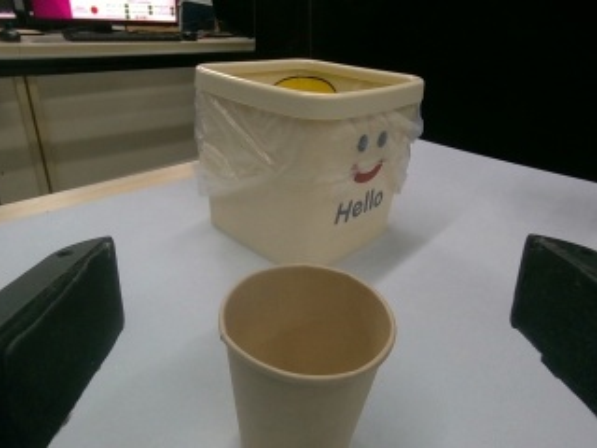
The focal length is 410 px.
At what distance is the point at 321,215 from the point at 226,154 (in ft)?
0.30

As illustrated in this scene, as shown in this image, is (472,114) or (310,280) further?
(472,114)

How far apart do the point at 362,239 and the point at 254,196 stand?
111mm

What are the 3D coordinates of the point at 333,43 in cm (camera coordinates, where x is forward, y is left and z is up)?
(130.2, -10.8, 57.7)

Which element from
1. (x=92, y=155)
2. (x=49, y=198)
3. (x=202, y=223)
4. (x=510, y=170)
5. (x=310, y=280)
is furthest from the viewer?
(x=92, y=155)

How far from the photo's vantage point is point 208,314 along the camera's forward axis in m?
0.28

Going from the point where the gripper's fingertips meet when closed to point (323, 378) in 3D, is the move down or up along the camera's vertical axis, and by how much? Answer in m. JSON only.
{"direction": "down", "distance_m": 0.044}

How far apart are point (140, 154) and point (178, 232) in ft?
4.59

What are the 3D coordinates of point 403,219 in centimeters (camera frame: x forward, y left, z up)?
(44.1, -11.2, 0.5)

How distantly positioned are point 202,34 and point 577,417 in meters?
2.22

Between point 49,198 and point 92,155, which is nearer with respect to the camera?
point 49,198

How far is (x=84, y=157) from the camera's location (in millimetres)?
1477

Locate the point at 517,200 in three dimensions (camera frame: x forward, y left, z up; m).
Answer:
(0.504, -0.265, 0.028)

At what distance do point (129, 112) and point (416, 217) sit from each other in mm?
1416

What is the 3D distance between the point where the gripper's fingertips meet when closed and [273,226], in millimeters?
223

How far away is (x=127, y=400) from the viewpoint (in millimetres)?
216

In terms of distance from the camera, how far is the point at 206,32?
211.9 cm

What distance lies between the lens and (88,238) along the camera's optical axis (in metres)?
0.36

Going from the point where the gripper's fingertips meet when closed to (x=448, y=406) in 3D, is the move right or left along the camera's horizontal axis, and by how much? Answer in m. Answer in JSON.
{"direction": "right", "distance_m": 0.081}

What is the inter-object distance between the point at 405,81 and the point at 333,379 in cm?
30.2

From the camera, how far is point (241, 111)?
0.30 meters

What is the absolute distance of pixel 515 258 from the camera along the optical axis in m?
0.38

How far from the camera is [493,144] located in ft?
3.19

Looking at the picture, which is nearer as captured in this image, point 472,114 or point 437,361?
point 437,361

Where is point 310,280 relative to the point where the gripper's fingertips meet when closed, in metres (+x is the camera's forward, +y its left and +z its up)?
(0.088, -0.002, -0.021)

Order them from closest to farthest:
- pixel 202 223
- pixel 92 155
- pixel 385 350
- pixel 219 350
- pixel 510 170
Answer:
pixel 385 350, pixel 219 350, pixel 202 223, pixel 510 170, pixel 92 155

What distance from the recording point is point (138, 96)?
154.4cm
